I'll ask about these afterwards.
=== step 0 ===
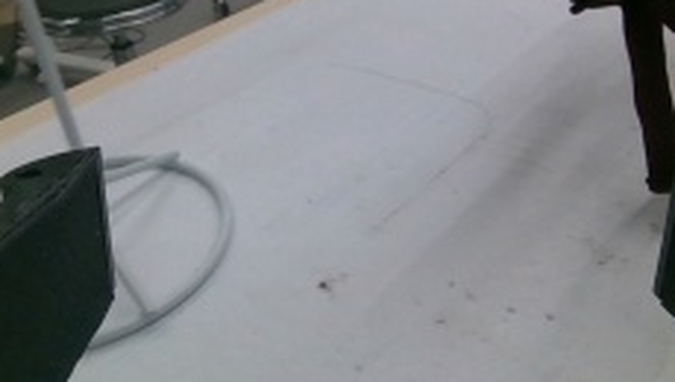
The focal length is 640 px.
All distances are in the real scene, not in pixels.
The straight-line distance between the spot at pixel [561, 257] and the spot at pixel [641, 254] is 32 mm.
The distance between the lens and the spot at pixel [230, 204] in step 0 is 316 mm.
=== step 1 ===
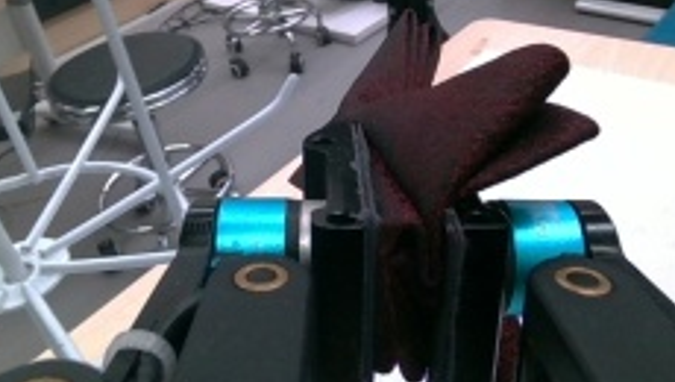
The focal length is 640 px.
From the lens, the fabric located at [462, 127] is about 100 mm away.
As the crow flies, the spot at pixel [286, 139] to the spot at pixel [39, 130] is 895 mm.
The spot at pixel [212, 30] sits 2503 mm from the camera.
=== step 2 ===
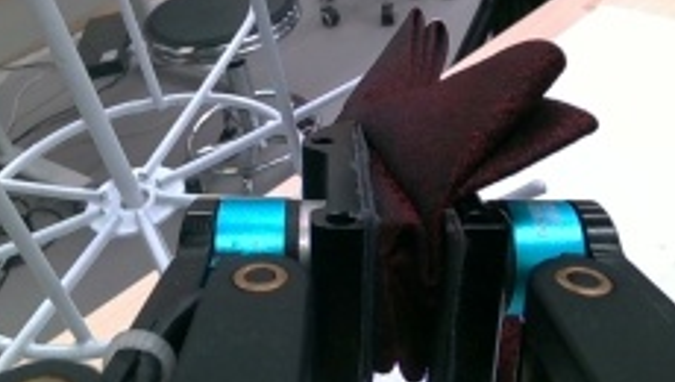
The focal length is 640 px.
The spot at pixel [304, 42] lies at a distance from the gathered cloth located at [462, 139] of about 2044 mm.
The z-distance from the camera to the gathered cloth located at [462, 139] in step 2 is 98 mm.
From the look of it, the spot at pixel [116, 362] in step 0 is 246 mm from the camera.
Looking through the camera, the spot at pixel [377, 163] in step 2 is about 115 mm away.
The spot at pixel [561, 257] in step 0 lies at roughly 272 mm from the camera.
